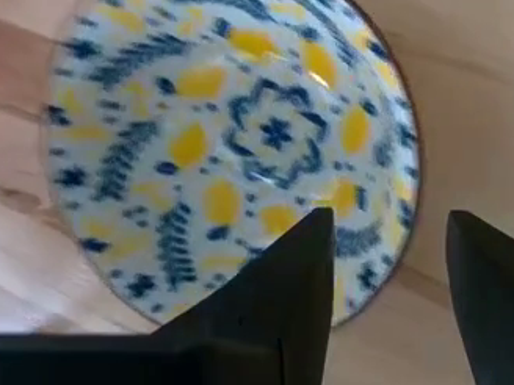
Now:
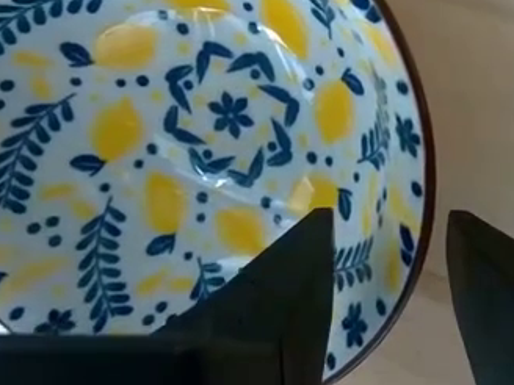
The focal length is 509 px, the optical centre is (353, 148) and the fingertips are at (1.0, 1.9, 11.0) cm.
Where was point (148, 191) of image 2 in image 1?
[209, 192]
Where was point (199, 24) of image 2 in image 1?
[257, 65]
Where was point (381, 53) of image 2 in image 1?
[388, 81]
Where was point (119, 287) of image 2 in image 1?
[187, 261]
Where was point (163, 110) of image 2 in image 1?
[225, 129]
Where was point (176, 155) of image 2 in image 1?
[232, 165]
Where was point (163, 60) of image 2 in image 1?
[228, 92]
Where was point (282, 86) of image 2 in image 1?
[316, 112]
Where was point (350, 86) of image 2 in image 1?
[367, 111]
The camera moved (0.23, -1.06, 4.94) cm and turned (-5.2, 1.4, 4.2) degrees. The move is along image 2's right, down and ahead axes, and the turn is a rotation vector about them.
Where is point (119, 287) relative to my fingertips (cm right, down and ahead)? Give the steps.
Match in image 1: (187, 261)
Lens distortion: small
Without the rotation = (187, 261) rotated by (5.2, -1.4, -4.2) degrees = (183, 226)
Parallax in x = 183 - 119 = 64 px
Pixels from centre = 183 - 353 = -170 px
Depth = (focal length * move right - pixels from centre * move ahead) / parallax = (509 * 0.23 - (-170) * 4.94) / 64 = (117.07 - (-839.8)) / 64 = 956.87 / 64 = 15.0 cm
Right of the camera = (x - centre x) * depth / focal length = (119 - 353) * 15.0 / 509 = -6.9 cm
Down from the camera = (y - centre y) * depth / focal length = (287 - 148) * 15.0 / 509 = 4.1 cm
Offset = (right, down, depth) - fingertips = (-6.9, 4.1, 15.0) - (1.0, 1.9, 11.0) = (-7.9, 2.2, 4.0) cm
Would closing now pinch that exact spot? no
